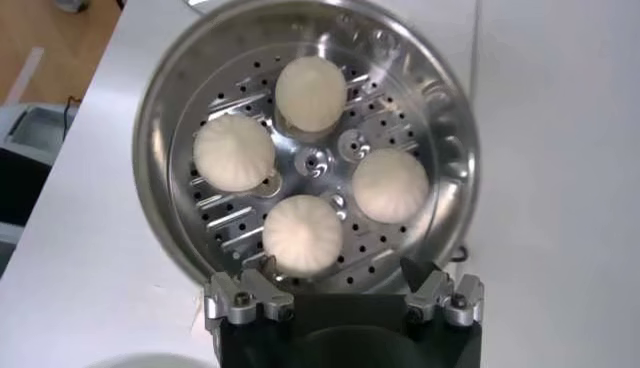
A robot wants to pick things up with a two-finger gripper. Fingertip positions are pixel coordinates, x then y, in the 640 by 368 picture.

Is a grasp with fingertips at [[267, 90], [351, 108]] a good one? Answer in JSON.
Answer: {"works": true}

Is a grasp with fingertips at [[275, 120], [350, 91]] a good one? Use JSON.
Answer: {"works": true}

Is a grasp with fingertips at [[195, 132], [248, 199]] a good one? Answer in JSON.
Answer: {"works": false, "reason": "blocked"}

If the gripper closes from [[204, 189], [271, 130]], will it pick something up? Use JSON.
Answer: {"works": true}

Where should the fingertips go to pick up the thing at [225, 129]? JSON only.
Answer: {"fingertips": [[191, 153], [280, 156]]}

